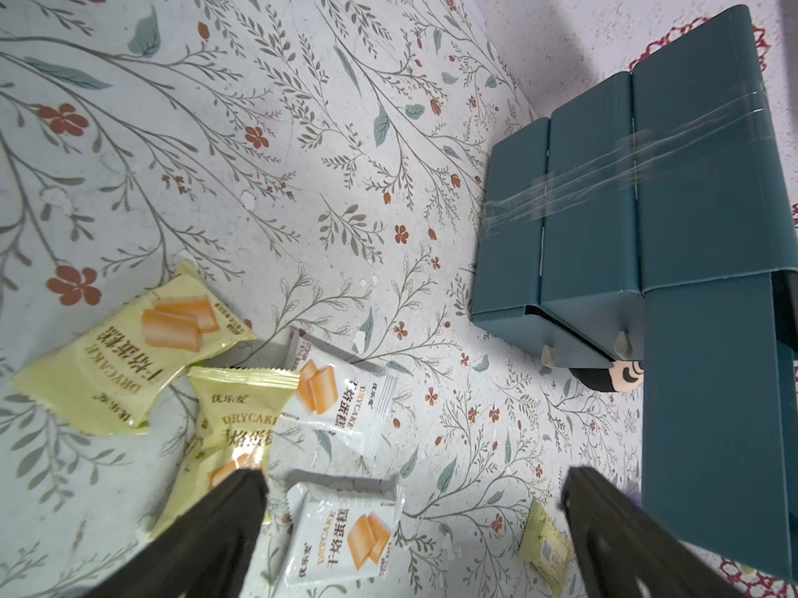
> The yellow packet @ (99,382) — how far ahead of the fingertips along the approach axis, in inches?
2
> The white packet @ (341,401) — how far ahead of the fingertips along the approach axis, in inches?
4
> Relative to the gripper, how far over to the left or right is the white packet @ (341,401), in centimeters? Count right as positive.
-5
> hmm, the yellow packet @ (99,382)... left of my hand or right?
left
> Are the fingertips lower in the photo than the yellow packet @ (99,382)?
yes
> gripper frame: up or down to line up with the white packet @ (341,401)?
down
